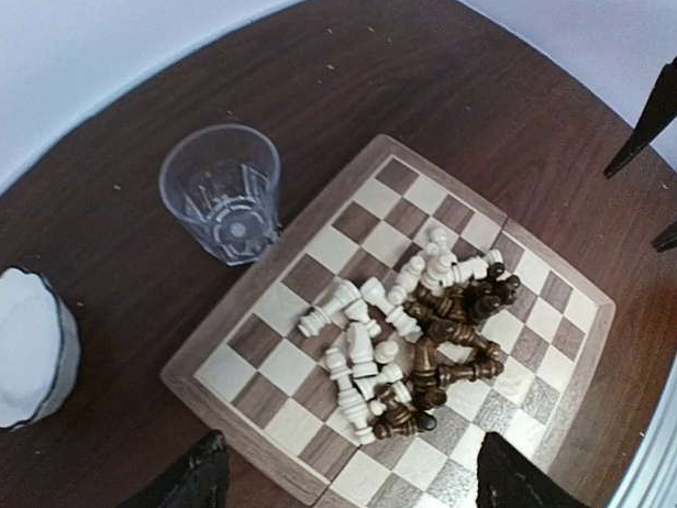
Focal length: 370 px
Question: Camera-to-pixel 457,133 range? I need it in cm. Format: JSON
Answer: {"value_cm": 38.2}

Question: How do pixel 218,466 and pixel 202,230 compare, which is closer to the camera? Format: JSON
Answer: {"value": "pixel 218,466"}

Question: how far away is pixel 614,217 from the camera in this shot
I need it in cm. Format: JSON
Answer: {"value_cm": 35.8}

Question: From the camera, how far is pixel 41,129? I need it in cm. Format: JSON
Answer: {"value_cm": 34.2}

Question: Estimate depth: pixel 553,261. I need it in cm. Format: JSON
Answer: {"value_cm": 29.8}

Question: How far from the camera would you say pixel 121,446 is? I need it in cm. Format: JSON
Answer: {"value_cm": 23.5}

